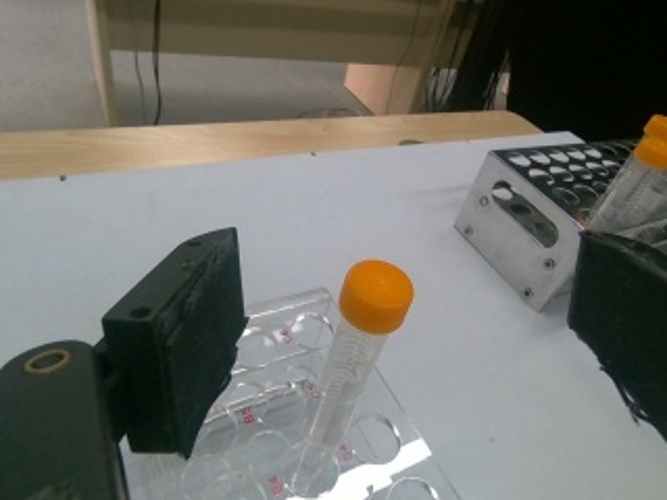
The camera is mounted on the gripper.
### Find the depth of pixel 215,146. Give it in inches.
approx. 17.2 inches

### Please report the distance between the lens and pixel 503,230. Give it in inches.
approx. 13.0 inches

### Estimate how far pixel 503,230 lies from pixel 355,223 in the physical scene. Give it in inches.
approx. 4.4 inches

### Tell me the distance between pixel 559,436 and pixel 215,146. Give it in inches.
approx. 14.4 inches

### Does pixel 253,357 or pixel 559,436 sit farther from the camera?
pixel 559,436

